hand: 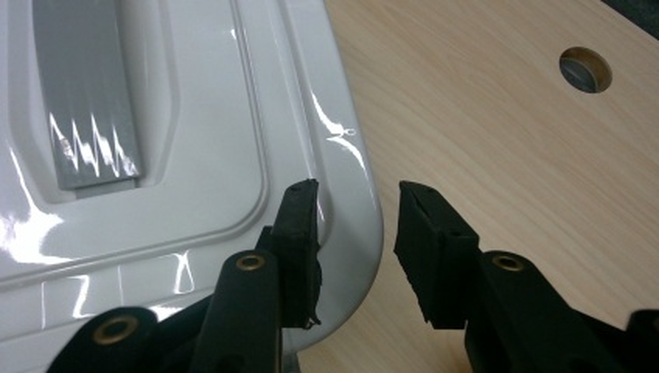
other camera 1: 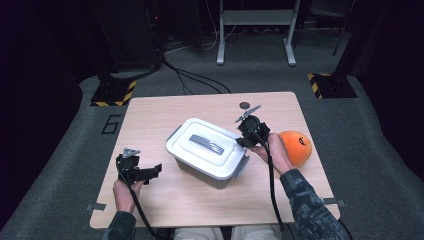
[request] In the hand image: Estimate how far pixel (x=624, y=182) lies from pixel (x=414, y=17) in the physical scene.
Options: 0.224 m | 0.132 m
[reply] 0.224 m
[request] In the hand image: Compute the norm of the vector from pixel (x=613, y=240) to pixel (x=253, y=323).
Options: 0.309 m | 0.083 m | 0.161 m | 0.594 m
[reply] 0.309 m
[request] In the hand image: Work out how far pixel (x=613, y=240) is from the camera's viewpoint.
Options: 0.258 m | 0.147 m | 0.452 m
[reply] 0.258 m
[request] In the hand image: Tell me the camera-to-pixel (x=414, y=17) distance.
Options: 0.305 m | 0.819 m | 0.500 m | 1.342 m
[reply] 0.305 m
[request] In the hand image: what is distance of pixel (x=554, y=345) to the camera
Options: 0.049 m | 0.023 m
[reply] 0.049 m
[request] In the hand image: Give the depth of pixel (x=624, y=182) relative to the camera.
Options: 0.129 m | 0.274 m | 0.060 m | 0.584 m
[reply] 0.274 m
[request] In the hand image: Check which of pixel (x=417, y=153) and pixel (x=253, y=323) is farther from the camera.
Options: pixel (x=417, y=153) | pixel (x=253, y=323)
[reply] pixel (x=417, y=153)
